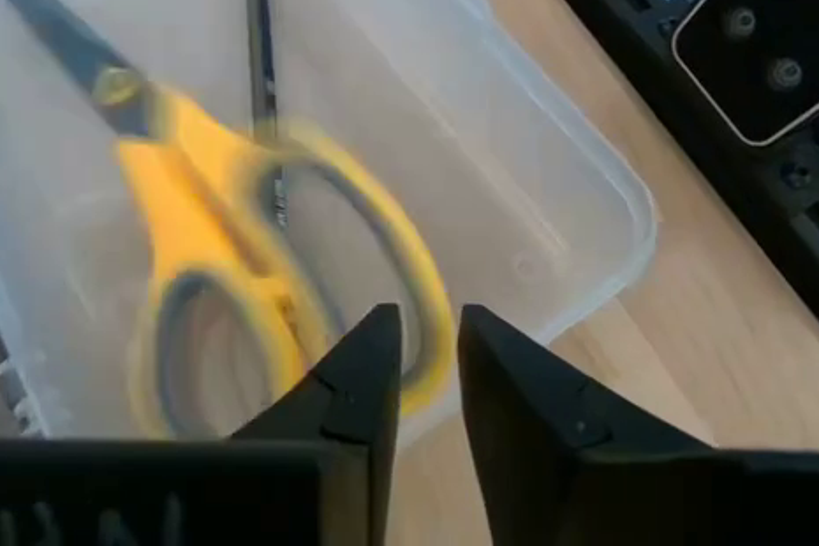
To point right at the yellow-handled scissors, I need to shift 5 cm to the left and 2 cm up.
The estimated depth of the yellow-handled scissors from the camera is 14 cm.
